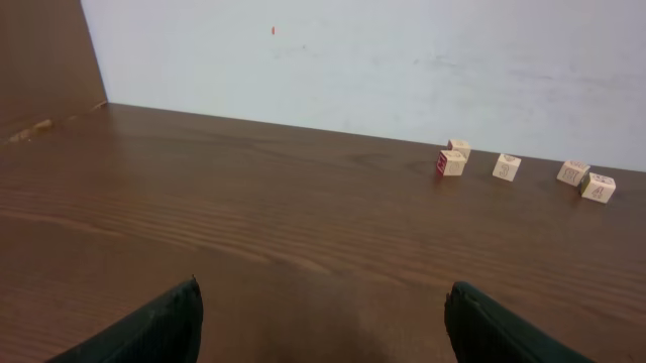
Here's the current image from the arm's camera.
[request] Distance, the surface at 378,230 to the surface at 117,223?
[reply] roughly 29.6 cm
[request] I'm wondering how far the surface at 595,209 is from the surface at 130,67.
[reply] roughly 82.1 cm
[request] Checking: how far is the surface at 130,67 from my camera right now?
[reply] roughly 63.0 cm
